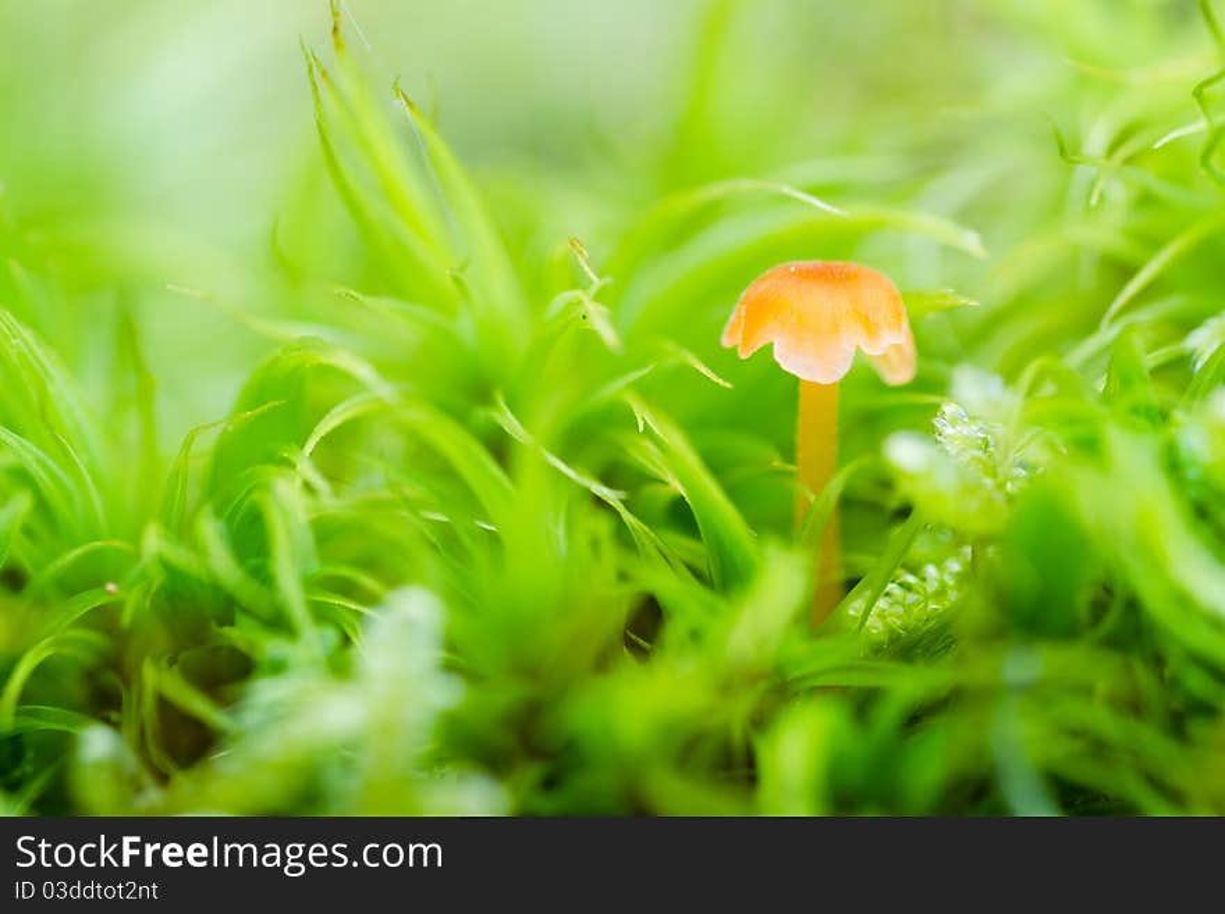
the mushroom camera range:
10.6 cm
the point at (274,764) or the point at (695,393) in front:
the point at (274,764)
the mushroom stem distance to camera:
11.1 cm
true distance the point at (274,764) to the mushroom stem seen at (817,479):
4.0 cm
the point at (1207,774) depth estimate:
9.1 cm
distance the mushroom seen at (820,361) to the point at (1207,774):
3.3 cm
